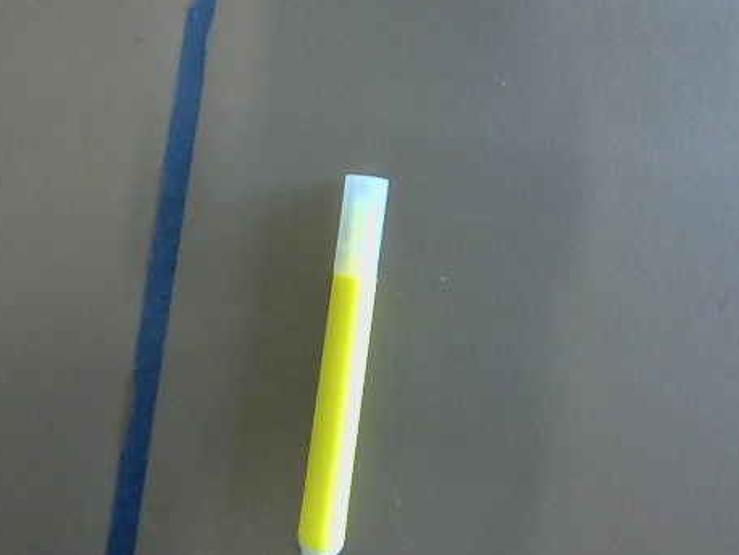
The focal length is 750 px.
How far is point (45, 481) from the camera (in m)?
0.266
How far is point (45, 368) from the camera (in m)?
0.268
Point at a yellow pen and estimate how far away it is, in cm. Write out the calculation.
Location: (352, 300)
Edge pixels: (322, 367), (364, 372)
Apparent size = sqrt((364 - 322)**2 + (372 - 367)**2) = 42 px
Real size ~ 1.5 cm
Distance from the camera = focal length * real size / apparent size = 750 * 1.5 / 42 = 26.8 cm
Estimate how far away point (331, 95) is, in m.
0.277
